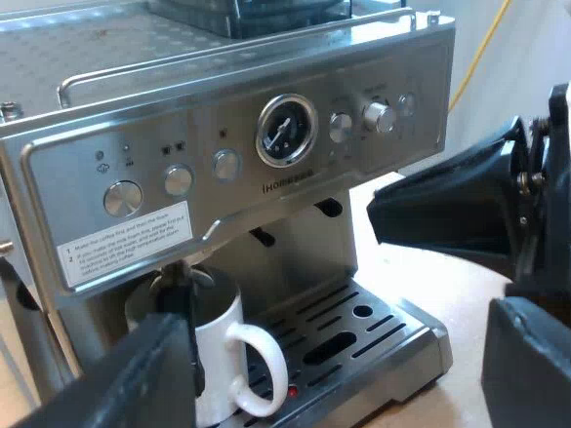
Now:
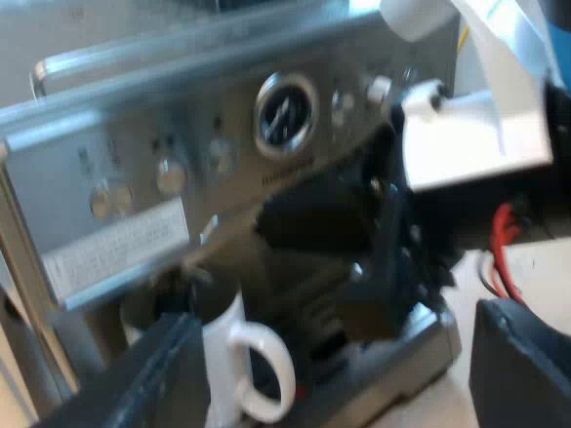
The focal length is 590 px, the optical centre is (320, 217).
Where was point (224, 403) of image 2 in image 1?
[218, 398]
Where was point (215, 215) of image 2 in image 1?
[218, 219]
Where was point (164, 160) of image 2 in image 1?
[173, 165]
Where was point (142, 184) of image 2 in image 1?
[151, 186]
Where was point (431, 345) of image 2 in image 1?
[422, 358]
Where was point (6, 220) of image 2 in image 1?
[28, 211]
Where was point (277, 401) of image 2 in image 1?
[270, 398]
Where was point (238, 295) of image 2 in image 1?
[237, 297]
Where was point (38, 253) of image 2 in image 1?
[54, 243]
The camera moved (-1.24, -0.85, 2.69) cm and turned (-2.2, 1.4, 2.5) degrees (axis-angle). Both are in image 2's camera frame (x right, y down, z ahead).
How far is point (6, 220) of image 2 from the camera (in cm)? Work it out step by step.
In image 1: (28, 211)
Lens distortion: small
Corrected for the turn = (28, 211) rotated by (2.2, -1.4, -2.5) degrees = (9, 201)
Shift in y = 201 - 220 = -19 px
Pixels from centre = 201 - 217 = -16 px
Depth = (focal length * move down - pixels from centre * move ahead) / shift = (590 * (-0.85) - (-16) * 2.69) / (-19) = (-501.5 - (-43.04)) / (-19) = -458.46 / (-19) = 24.1 cm
